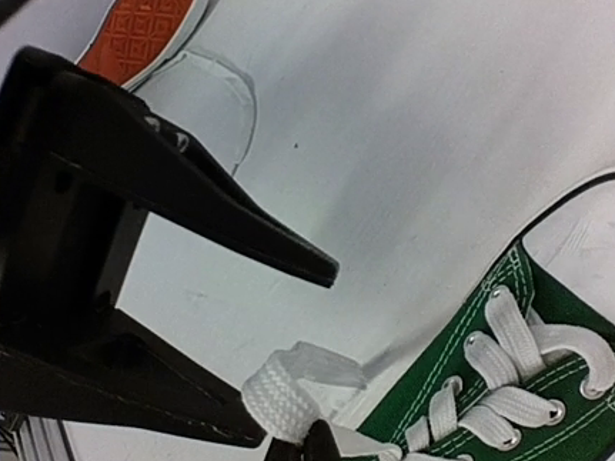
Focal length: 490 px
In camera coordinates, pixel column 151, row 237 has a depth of 15.1 in.
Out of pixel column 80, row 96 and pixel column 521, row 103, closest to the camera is pixel column 80, row 96.
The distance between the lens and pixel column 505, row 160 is 8.7 in.
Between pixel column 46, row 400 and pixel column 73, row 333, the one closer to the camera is pixel column 46, row 400.
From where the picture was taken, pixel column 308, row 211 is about 11.4 in away.
